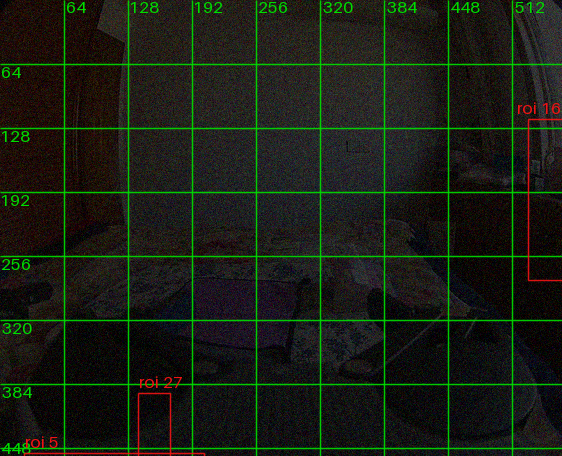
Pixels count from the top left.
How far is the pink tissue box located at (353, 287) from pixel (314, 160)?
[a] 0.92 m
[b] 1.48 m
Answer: [b]
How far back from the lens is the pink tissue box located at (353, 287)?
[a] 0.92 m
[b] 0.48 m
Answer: [b]
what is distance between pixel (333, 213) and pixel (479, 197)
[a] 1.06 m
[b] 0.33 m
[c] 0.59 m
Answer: [a]
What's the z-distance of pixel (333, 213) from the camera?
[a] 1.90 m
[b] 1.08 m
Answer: [a]
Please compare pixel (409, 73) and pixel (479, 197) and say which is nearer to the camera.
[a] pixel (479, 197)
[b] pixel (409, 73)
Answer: [a]
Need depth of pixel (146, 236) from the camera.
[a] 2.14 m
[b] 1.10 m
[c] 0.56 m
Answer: [b]
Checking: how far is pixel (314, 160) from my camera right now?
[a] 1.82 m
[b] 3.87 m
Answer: [a]
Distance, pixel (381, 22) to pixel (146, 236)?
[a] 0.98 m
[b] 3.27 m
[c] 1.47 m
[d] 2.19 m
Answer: [d]
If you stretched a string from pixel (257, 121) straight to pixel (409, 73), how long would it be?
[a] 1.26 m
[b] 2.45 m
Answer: [a]
